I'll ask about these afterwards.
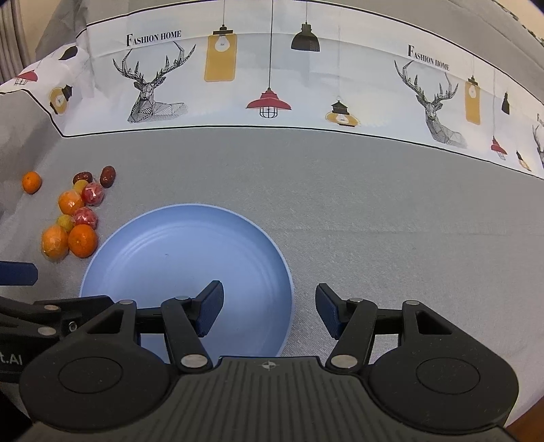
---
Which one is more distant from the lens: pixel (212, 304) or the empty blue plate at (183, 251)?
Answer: The empty blue plate at (183, 251).
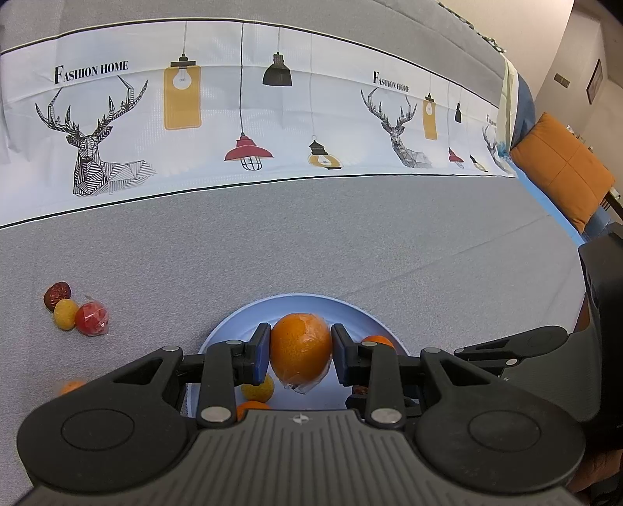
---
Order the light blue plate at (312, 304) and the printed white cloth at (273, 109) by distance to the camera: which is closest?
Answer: The light blue plate.
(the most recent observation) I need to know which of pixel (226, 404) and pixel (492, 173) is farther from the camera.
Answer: Pixel (492, 173).
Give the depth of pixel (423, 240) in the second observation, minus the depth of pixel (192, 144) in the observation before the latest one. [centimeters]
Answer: 5.6cm.
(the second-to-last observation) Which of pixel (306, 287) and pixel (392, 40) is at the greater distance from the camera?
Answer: Pixel (392, 40).
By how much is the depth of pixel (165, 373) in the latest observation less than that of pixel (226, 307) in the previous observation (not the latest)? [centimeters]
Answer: 14.3cm.
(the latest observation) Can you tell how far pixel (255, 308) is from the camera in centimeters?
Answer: 24.8cm.
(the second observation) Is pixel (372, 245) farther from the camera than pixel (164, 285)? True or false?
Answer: True.
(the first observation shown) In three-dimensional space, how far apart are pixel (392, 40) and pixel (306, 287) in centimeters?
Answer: 53.9cm.
